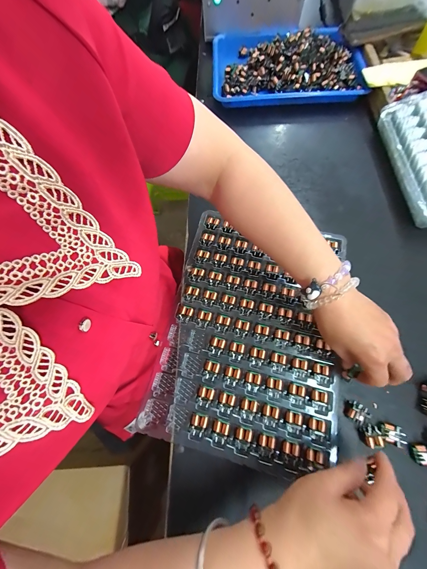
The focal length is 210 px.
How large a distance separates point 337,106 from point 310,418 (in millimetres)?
608

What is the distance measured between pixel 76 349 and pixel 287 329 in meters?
0.249

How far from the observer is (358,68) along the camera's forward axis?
18.14 inches

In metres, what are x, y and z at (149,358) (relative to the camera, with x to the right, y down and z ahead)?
(-0.098, 0.114, 0.326)

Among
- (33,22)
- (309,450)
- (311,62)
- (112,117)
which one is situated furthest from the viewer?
(311,62)

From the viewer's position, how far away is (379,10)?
1.694 feet

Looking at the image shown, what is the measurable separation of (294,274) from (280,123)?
1.362ft

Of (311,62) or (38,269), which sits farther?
(311,62)

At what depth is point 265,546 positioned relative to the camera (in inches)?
6.58

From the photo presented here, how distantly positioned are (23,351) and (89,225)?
10.0 centimetres

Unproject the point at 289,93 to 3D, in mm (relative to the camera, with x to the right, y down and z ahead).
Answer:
(160, -402, 443)

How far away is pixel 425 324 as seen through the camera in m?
0.308

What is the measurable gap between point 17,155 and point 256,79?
0.560 meters

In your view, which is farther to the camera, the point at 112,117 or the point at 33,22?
the point at 112,117

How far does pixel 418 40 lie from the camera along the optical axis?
478mm

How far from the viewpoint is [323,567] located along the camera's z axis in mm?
154

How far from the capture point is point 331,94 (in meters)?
0.448

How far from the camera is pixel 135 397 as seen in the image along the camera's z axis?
0.317m

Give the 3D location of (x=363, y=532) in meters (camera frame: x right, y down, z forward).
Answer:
(0.112, 0.186, 0.158)

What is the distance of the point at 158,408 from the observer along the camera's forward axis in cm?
27.7

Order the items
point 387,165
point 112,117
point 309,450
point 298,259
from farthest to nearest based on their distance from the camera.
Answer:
point 387,165, point 309,450, point 298,259, point 112,117

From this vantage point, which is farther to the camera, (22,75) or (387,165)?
(387,165)

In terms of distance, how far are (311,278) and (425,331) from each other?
22.9cm
